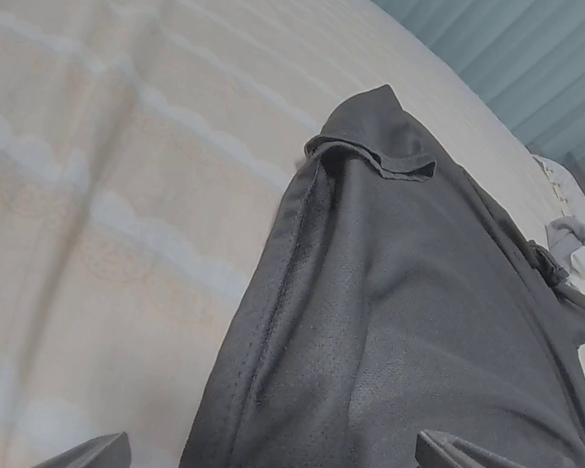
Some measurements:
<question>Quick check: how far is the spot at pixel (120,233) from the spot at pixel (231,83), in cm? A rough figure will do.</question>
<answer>Approximately 14 cm</answer>
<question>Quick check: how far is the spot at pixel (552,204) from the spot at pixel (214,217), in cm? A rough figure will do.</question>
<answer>Approximately 115 cm</answer>
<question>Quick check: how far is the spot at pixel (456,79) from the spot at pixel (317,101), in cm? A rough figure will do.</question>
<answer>Approximately 97 cm</answer>
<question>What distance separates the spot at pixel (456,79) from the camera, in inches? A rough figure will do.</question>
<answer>Approximately 38 in</answer>
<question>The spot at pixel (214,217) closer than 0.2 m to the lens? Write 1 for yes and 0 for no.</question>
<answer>1</answer>
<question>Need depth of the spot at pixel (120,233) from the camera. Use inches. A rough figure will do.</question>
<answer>Approximately 4 in</answer>
